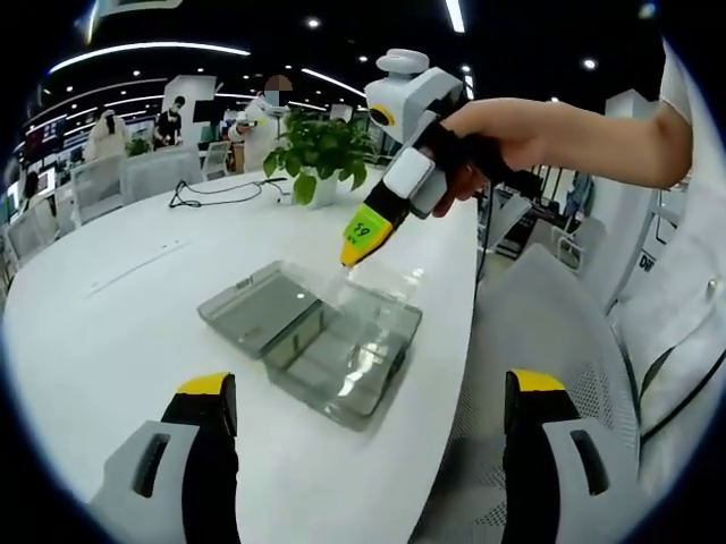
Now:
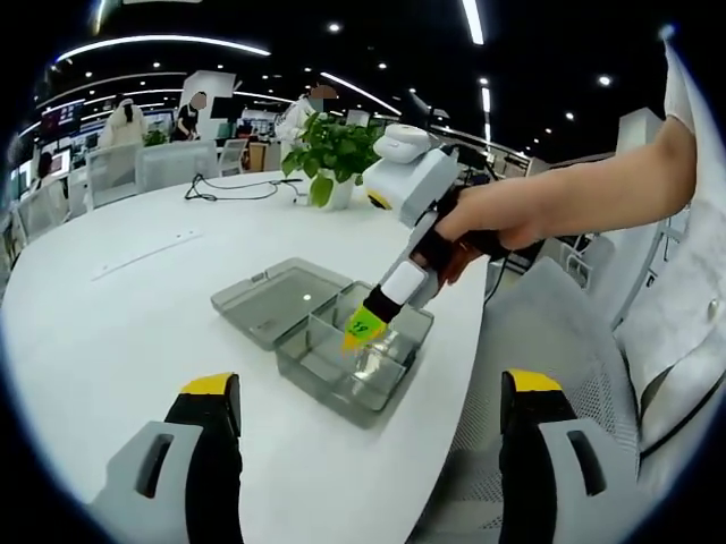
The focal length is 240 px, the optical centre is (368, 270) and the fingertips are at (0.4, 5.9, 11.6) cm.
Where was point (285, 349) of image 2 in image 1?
[272, 357]
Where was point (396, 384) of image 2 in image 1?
[386, 385]
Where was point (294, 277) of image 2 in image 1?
[278, 280]
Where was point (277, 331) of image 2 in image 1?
[264, 338]
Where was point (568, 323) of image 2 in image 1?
[562, 312]
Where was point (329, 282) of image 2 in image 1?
[314, 283]
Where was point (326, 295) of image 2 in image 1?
[311, 297]
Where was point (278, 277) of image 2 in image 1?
[263, 281]
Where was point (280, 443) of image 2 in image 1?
[275, 450]
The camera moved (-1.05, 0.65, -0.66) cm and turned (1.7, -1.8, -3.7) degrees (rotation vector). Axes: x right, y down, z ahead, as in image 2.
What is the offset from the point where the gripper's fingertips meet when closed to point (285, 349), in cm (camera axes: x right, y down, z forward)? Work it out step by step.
Match in image 1: (272, 357)
Lens distortion: too large to triangulate
Depth by eye ≈ 21.9 cm
Right of the camera ≈ -8.3 cm
Down from the camera ≈ 7.9 cm
From the fingertips = (right, down, depth) − fingertips = (-8.3, 7.9, 21.9) − (0.4, 5.9, 11.6) = (-8.7, 2.0, 10.3) cm
Between the fingers? no
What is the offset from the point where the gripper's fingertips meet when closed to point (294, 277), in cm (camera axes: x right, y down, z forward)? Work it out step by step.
Match in image 1: (278, 280)
Lens distortion: small
Corrected for the turn = (278, 280) rotated by (-1.7, 1.8, 3.7) degrees = (286, 281)
Shift in x = 286 − 294 = -8 px, too small to triangulate
Depth by eye ≈ 33.8 cm
Right of the camera ≈ -10.8 cm
Down from the camera ≈ 0.9 cm
From the fingertips = (right, down, depth) − fingertips = (-10.8, 0.9, 33.8) − (0.4, 5.9, 11.6) = (-11.2, -5.0, 22.2) cm
Between the fingers? no
